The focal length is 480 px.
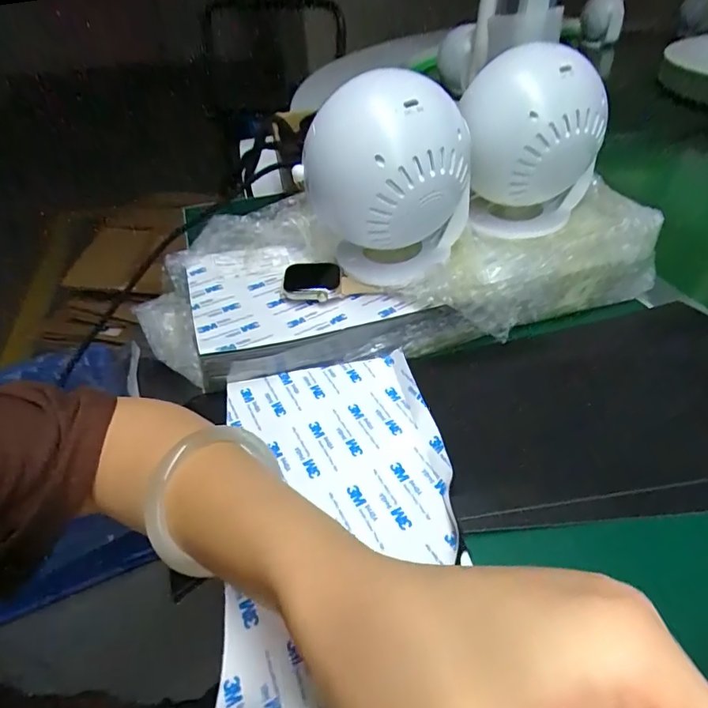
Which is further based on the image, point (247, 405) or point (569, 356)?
point (569, 356)

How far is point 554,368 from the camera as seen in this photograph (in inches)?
15.02

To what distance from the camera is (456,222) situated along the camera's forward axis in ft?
1.14

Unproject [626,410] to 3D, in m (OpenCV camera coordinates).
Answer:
(0.215, 0.045, 0.377)

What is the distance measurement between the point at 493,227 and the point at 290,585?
330 mm

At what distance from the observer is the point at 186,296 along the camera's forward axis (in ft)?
1.18

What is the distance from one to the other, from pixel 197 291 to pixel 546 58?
0.922 ft

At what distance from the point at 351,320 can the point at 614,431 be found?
232mm

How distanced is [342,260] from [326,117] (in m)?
0.11

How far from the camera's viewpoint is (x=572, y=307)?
0.36 metres

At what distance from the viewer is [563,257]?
33.4 centimetres

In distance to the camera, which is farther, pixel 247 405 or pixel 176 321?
pixel 176 321

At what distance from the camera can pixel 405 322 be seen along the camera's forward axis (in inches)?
13.03

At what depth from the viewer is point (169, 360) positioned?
346 mm

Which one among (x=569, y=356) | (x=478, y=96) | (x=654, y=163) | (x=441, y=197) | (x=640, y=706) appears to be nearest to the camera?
(x=640, y=706)

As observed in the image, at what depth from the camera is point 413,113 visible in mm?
268

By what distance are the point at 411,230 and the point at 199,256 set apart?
17.3 centimetres

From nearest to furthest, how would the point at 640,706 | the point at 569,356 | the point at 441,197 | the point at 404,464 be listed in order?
1. the point at 640,706
2. the point at 404,464
3. the point at 441,197
4. the point at 569,356

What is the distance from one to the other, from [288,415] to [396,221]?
0.14m

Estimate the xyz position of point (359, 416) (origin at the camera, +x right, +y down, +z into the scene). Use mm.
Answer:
(3, 38, 293)

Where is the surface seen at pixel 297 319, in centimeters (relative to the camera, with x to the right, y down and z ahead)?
(-3.9, -2.4, 32.7)

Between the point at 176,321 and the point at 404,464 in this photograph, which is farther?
the point at 176,321

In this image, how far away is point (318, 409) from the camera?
0.970 feet
